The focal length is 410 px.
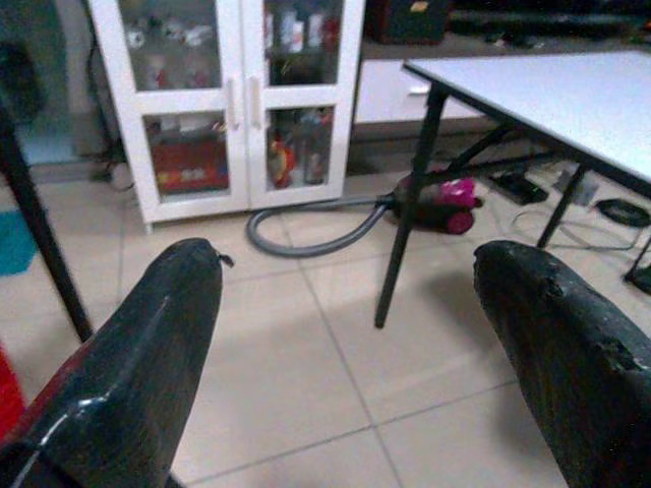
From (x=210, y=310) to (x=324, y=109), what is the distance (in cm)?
131.0

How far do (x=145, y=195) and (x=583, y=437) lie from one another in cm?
136.9

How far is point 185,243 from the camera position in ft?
0.314

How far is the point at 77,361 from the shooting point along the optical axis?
6.1 cm

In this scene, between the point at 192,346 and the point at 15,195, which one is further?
the point at 15,195

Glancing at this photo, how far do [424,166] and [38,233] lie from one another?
0.668 metres

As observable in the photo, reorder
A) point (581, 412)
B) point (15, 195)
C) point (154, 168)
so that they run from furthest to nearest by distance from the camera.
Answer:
point (154, 168)
point (15, 195)
point (581, 412)

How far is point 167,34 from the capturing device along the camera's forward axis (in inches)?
41.48

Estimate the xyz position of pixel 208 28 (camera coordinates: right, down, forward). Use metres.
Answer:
(-0.308, -0.540, 1.070)

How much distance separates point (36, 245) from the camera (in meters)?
0.497

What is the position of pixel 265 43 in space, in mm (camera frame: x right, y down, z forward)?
(-168, -536, 1141)

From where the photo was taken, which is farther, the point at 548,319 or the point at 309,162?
the point at 309,162

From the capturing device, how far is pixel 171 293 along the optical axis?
7.4 cm

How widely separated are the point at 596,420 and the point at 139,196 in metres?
1.375

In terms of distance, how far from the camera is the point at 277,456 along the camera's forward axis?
0.838 m

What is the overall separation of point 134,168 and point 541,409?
1.312 m

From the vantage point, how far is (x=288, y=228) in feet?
4.579

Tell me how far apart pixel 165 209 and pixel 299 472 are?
892 millimetres

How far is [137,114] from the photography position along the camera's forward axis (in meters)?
1.120

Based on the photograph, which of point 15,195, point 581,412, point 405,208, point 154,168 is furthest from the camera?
point 154,168

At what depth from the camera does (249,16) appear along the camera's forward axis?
106.8cm

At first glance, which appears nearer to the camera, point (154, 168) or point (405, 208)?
point (405, 208)

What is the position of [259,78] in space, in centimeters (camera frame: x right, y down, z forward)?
(-19.0, -44.9, 117.2)
